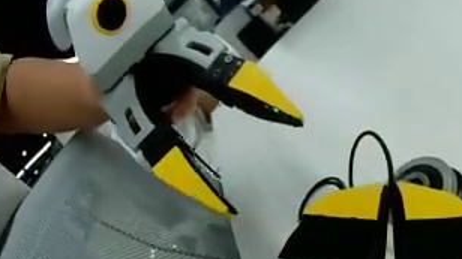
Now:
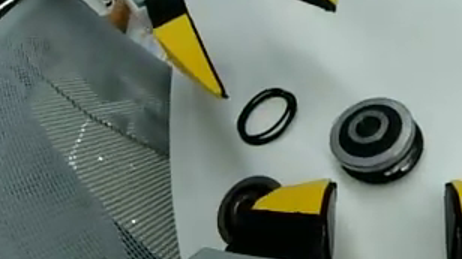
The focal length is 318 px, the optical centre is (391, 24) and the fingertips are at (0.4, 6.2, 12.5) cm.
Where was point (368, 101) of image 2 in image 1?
[403, 166]
